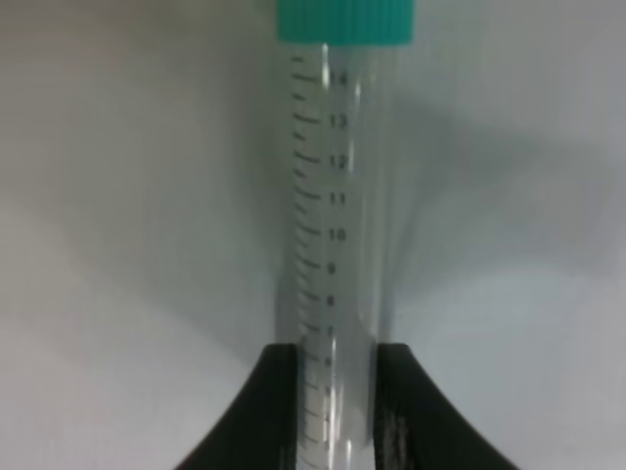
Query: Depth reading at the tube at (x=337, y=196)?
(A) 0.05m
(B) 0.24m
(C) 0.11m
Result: C
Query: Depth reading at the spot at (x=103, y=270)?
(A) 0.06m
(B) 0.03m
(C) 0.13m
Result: C
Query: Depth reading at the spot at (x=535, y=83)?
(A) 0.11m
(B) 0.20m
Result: A
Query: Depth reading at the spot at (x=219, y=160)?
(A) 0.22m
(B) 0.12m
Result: B
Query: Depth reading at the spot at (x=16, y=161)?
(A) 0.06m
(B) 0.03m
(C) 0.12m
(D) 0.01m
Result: C
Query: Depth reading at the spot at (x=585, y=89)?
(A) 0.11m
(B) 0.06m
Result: A
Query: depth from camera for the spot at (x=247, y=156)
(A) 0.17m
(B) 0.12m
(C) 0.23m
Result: B
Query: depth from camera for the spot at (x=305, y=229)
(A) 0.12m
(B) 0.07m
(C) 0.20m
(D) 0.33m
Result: A
